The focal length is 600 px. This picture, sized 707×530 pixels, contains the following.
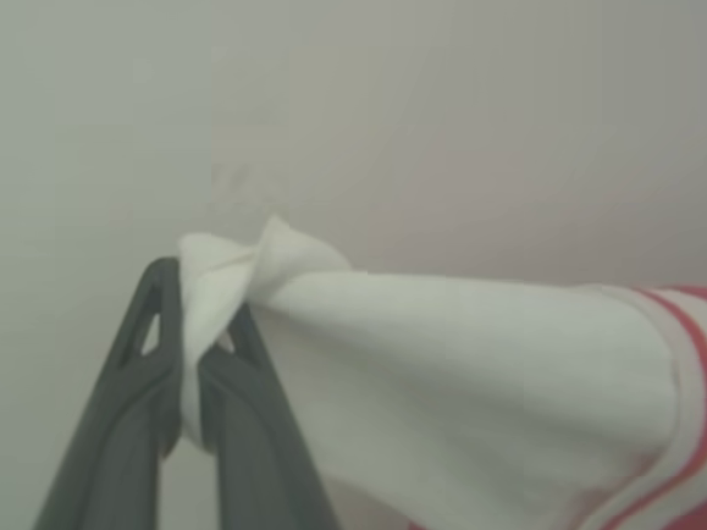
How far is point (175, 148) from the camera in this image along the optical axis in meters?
0.274

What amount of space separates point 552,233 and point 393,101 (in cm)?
11.5

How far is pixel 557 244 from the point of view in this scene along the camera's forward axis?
0.348 meters

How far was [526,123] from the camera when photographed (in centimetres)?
31.3

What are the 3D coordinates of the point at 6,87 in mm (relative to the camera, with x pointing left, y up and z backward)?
(157, 82, -241)

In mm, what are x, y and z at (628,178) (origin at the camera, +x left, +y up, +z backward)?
(-136, 45, -339)

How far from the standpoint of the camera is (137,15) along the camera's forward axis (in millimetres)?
244

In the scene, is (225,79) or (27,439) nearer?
(225,79)

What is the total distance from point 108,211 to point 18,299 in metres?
0.071

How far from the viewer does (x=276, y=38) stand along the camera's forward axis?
0.264m

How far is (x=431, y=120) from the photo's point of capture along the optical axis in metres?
0.299

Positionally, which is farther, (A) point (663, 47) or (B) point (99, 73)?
(A) point (663, 47)

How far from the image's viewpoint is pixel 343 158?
0.975 ft

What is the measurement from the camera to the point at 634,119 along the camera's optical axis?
325 millimetres

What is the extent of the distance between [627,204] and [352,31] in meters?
0.174

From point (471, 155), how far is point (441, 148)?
0.016 meters

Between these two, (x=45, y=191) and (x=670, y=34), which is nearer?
(x=45, y=191)
